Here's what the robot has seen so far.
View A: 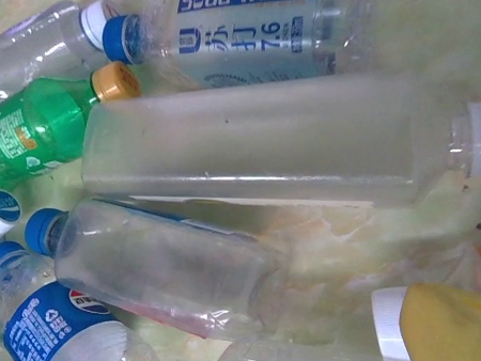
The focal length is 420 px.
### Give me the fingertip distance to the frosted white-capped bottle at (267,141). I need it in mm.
107

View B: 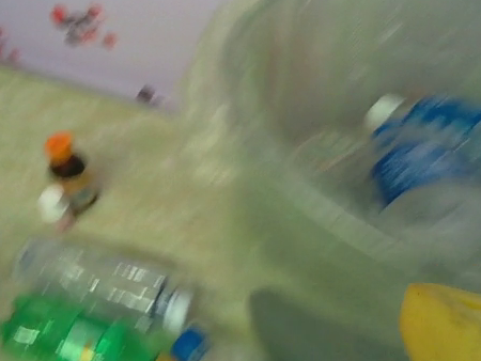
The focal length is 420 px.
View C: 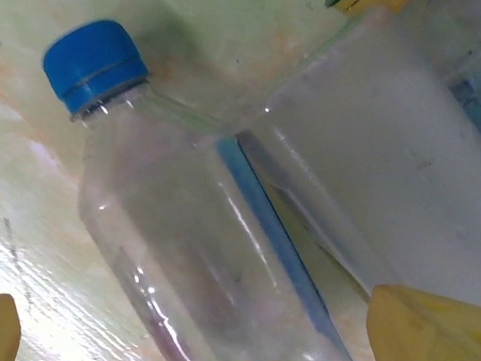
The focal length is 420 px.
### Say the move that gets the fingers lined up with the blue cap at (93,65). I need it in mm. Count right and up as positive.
-29, +42

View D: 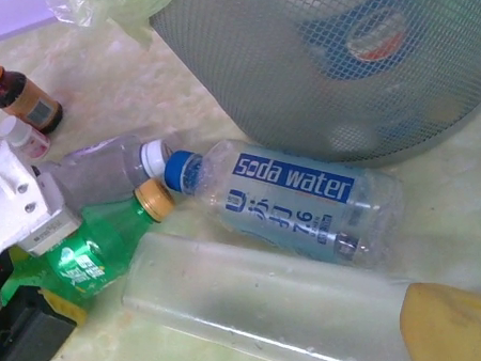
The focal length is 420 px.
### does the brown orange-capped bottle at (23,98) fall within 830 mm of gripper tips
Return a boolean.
true

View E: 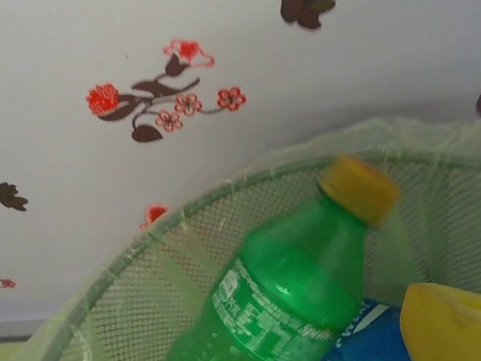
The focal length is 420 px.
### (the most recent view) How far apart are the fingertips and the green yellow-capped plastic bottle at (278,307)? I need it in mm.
89

